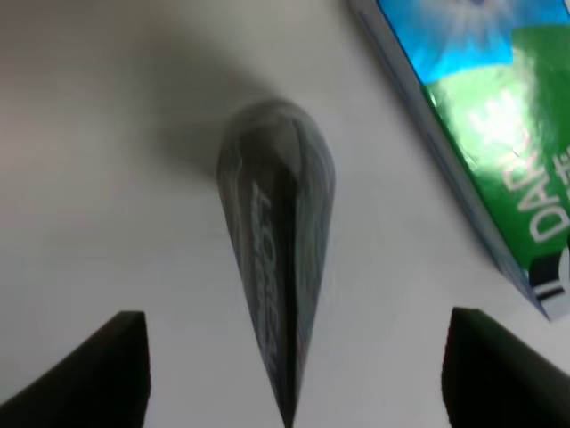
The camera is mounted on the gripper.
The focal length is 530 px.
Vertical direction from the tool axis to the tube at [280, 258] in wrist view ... up
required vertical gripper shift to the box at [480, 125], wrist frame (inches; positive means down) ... -1
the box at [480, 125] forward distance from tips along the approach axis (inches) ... 4
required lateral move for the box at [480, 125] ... right
